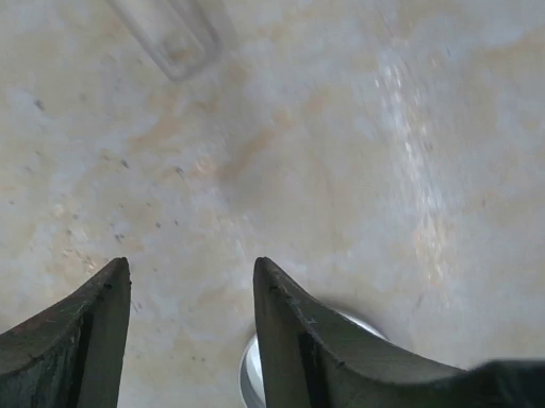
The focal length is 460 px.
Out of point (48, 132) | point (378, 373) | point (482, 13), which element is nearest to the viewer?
point (378, 373)

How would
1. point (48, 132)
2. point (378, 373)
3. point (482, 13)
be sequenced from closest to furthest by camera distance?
point (378, 373), point (482, 13), point (48, 132)

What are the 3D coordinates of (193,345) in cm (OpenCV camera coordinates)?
(-4.6, 8.1, 25.8)

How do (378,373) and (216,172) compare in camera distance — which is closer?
(378,373)

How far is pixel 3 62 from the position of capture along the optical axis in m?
0.225

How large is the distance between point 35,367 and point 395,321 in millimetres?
213

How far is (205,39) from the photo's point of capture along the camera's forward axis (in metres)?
0.219

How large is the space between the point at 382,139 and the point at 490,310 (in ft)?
0.332

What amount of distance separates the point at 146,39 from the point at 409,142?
0.446ft

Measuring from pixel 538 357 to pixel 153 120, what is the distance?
226 millimetres

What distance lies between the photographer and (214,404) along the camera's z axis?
10.48 inches

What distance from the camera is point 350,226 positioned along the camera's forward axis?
9.35 inches

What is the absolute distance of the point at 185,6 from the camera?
8.51 inches

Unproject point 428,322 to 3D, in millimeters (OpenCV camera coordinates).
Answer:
(78, 60, 247)

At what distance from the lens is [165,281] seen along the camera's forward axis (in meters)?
0.250

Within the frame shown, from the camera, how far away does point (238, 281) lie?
24.8 cm

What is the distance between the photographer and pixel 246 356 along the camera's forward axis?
256mm

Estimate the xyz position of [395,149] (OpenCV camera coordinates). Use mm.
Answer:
(57, -26, 228)

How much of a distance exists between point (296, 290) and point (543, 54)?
173 mm

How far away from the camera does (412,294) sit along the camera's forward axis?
244 millimetres

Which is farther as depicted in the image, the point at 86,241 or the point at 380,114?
the point at 86,241

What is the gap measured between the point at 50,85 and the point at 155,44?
0.202ft
